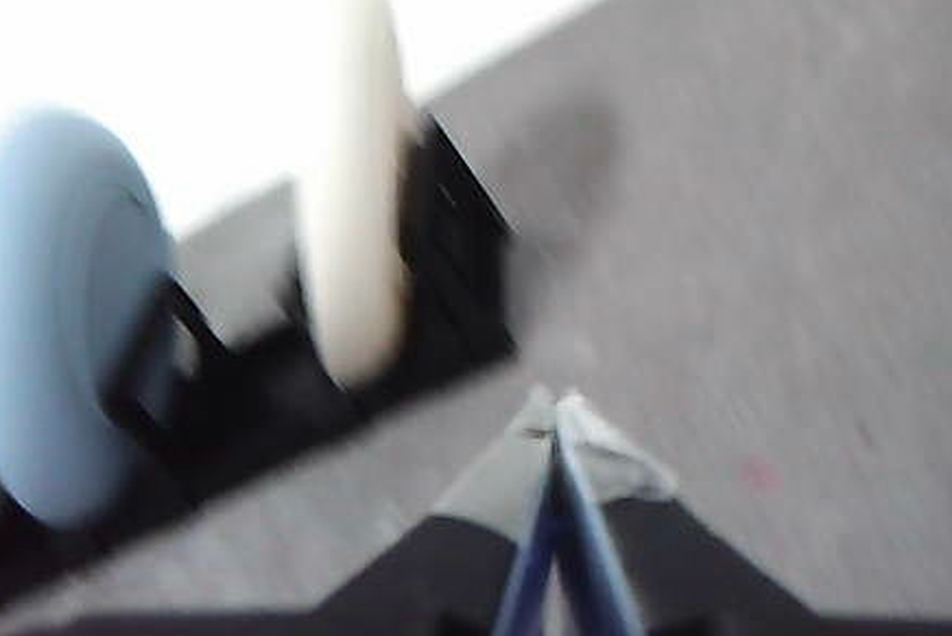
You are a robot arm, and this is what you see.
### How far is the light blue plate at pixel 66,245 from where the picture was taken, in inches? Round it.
Approx. 17 inches.

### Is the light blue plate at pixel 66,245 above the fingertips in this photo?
Yes.

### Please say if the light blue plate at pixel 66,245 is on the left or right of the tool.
Left.

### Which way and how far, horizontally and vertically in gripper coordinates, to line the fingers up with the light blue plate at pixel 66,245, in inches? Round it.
8 inches left and 4 inches down.

